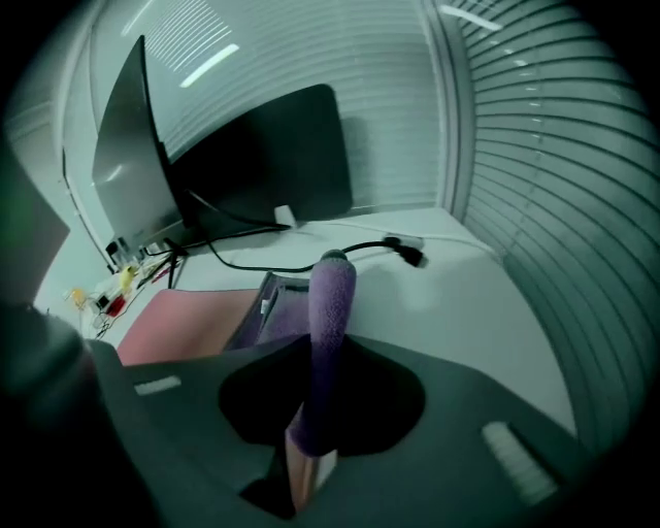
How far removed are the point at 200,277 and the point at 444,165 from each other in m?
0.571

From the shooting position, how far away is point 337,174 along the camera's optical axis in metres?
0.264

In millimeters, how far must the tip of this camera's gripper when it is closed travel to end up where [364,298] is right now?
76

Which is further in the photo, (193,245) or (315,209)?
(193,245)

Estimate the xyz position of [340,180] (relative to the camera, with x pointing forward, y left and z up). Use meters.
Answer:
(0.271, -0.022, 0.151)

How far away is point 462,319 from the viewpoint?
0.386ft

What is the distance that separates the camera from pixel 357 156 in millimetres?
282

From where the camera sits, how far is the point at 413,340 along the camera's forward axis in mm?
119

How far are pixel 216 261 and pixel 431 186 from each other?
519 mm

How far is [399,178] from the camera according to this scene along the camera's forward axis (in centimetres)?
29.6

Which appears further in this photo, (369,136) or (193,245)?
(193,245)

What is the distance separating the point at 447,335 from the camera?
0.367ft

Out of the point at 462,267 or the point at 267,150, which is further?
the point at 267,150

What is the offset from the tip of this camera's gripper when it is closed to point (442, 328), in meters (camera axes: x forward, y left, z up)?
(0.012, -0.111, -0.008)

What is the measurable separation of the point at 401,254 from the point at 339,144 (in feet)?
0.679

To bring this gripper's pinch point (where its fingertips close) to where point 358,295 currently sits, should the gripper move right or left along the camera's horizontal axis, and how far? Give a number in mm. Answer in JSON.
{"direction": "right", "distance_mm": 40}

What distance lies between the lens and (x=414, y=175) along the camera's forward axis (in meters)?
0.285

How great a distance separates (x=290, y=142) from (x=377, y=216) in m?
0.224

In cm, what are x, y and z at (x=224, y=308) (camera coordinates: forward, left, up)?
(19.2, 14.8, -6.6)

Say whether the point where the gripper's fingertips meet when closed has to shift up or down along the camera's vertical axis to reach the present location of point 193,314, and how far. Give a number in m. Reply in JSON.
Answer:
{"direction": "down", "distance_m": 0.029}

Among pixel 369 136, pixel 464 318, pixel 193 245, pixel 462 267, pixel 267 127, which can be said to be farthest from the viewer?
pixel 193 245

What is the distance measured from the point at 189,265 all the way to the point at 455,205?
0.686 m

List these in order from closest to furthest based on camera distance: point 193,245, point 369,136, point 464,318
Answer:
1. point 464,318
2. point 369,136
3. point 193,245

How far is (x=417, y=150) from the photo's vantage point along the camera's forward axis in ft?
0.825

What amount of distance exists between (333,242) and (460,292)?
200 mm

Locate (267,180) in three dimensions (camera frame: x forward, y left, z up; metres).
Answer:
(0.283, 0.124, 0.164)

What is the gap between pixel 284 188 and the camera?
291 mm
